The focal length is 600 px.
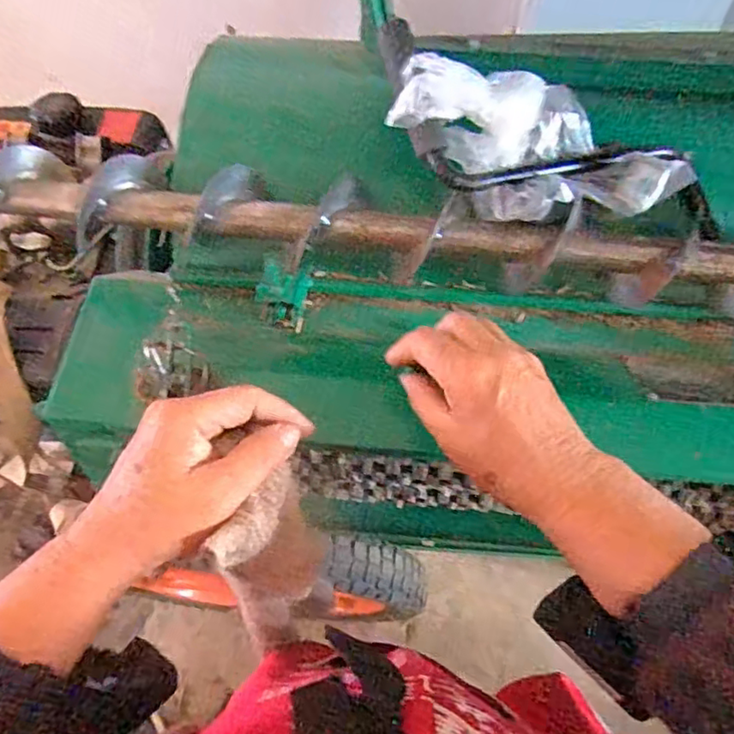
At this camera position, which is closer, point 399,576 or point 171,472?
point 171,472

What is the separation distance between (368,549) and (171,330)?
1.730 ft

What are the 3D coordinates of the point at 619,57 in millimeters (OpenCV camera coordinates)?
(198, -242, 472)

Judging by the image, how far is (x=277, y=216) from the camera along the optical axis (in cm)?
43.3

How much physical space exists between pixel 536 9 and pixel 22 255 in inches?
44.23

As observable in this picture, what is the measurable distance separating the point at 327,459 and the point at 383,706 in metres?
0.205

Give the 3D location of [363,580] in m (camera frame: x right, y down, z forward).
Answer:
(-0.004, 0.293, 0.827)

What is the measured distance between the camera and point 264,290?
457mm

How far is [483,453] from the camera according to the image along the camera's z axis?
321mm

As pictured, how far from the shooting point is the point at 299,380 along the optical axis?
1.574 ft

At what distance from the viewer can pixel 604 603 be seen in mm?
297

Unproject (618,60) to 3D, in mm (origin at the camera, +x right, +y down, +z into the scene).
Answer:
(197, -240, 472)

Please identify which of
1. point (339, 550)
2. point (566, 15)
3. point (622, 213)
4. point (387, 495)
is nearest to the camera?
point (622, 213)

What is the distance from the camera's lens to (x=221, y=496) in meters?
0.303

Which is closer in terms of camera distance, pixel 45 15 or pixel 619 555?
pixel 619 555

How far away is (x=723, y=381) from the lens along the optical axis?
45.6 centimetres

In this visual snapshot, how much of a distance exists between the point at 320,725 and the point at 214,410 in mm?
179

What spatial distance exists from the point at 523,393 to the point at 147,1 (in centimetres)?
135.1

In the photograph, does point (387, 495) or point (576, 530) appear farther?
point (387, 495)

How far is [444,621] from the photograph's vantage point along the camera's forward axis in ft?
4.250

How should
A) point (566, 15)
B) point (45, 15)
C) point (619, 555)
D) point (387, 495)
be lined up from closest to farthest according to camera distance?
point (619, 555), point (387, 495), point (566, 15), point (45, 15)

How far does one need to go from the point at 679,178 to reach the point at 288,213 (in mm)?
271

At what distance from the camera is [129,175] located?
1.463ft
